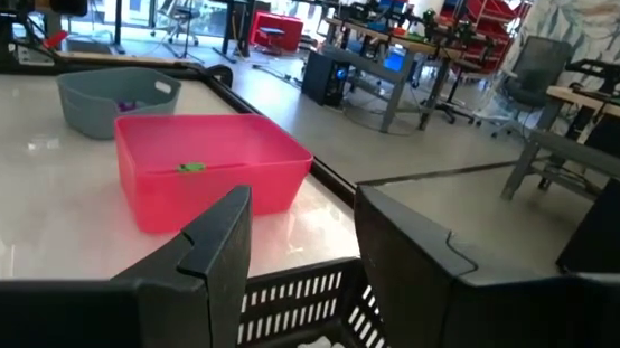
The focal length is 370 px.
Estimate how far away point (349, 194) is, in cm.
43.4
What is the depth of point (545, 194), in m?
2.923
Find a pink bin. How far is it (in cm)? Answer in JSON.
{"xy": [251, 156], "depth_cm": 47.3}
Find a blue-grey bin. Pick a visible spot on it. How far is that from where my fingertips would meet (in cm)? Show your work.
Where the fingertips would meet: pixel (313, 209), depth ≈ 10.9 cm
Blue-grey bin: pixel (112, 91), depth ≈ 53.4 cm
Ahead = object depth − fingertip depth = 53.4 − 10.9 = 42.5 cm
Right of the fingertips ≈ -25.3 cm
Down from the fingertips ≈ -10.1 cm
Distance = √(ahead² + right² + down²) = √(42.5² + (-25.3)² + (-10.1)²) = 50.5 cm
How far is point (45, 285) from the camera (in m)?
0.035
